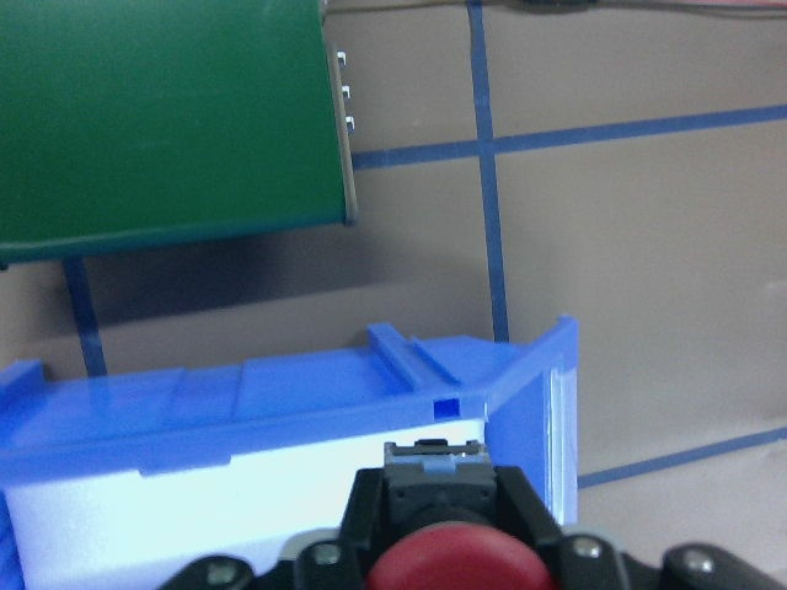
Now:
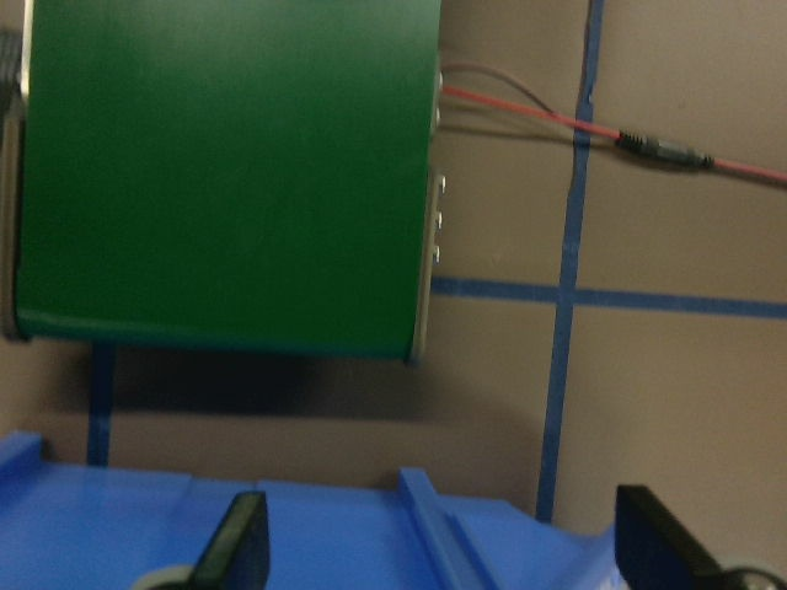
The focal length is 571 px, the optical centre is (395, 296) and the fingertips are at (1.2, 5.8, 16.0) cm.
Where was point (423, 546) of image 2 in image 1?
[393, 373]
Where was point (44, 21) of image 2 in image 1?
out of view
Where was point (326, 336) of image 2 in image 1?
[267, 214]
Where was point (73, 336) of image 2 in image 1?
[45, 257]
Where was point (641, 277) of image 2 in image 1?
[551, 116]
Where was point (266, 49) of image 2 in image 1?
out of view
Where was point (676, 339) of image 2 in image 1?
[593, 167]
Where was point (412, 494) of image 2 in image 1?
[379, 338]
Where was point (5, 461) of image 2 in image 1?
[8, 383]
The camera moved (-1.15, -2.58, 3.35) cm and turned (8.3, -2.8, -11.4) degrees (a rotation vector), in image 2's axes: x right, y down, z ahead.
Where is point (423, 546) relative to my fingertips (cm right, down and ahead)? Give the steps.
Same point in image 1: (393, 373)
Lens distortion: small
Without the rotation = (393, 373) rotated by (-8.3, 2.8, 11.4) degrees = (397, 460)
Disparity in y = 460 - 546 = -86 px
Pixels from centre = 460 - 296 = 164 px
Depth = (focal length · move down - pixels from centre · move ahead) / disparity = (571 · (-2.58) - 164 · 3.35) / (-86) = (-1473.18 - 549.4) / (-86) = -2022.58 / (-86) = 23.5 cm
Right of the camera = (x - centre x) · depth / focal length = (423 - 395) · 23.5 / 571 = 1.2 cm
Down from the camera = (y - centre y) · depth / focal length = (546 - 296) · 23.5 / 571 = 10.3 cm
From the fingertips = (right, down, depth) - fingertips = (1.2, 10.3, 23.5) - (1.2, 5.8, 16.0) = (0.0, 4.5, 7.5) cm
Between the fingers? no
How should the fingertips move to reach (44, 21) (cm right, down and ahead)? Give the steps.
Same point in image 1: out of view, so can't triangulate
Depth by eye ≈ 19.9 cm
Right of the camera = (x - centre x) · depth / focal length = (44 - 395) · 19.9 / 571 = -12.2 cm
Down from the camera = (y - centre y) · depth / focal length = (21 - 296) · 19.9 / 571 = -9.6 cm
From the fingertips = (right, down, depth) - fingertips = (-12.2, -9.6, 19.9) - (1.2, 5.8, 16.0) = (-13.4, -15.4, 3.9) cm
Between the fingers? no
